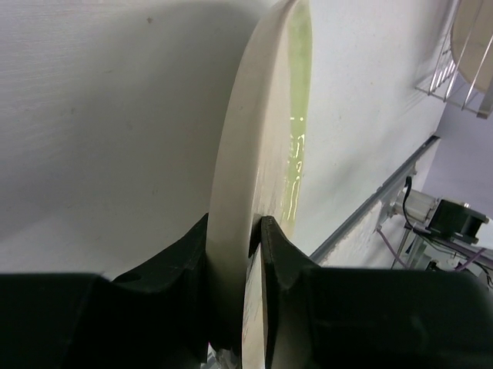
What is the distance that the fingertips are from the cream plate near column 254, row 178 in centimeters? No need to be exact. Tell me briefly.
About 6 cm straight-line.
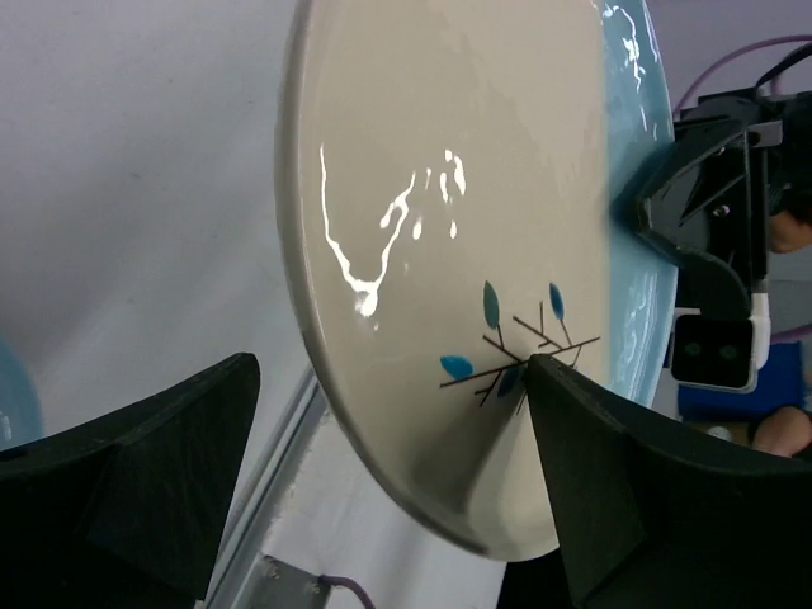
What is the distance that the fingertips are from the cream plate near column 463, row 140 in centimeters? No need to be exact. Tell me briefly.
About 7 cm straight-line.
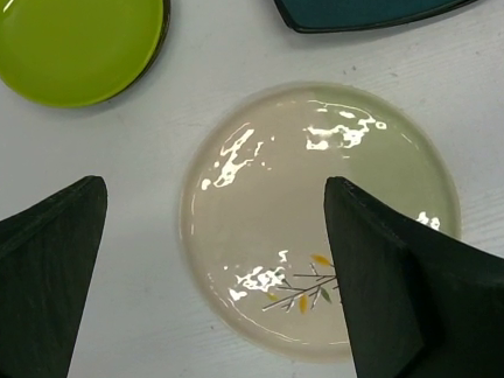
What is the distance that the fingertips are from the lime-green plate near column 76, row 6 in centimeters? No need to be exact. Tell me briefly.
About 28 cm straight-line.
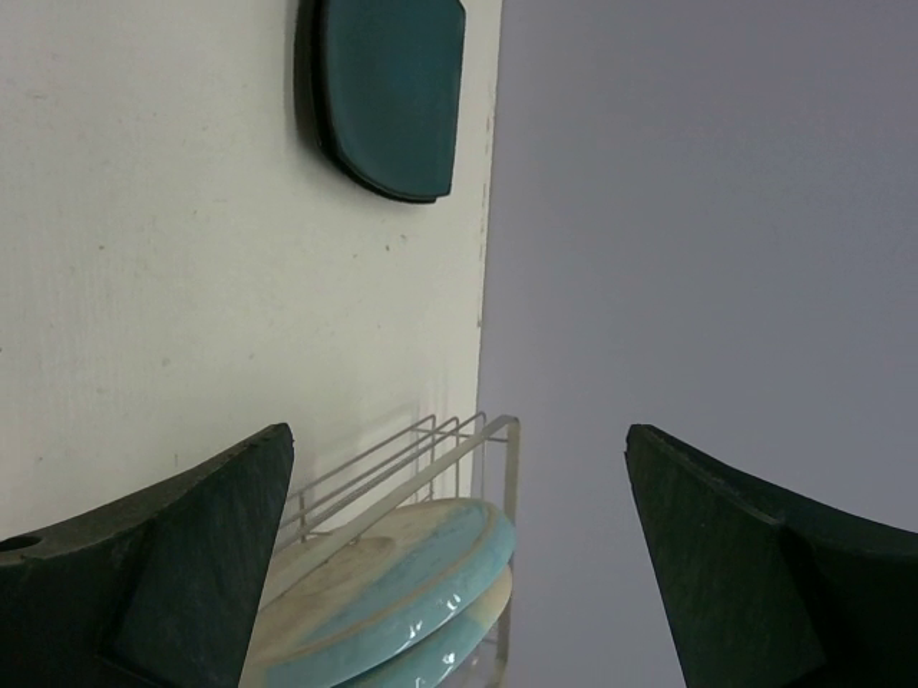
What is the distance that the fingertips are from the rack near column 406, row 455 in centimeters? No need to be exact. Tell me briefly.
About 44 cm straight-line.
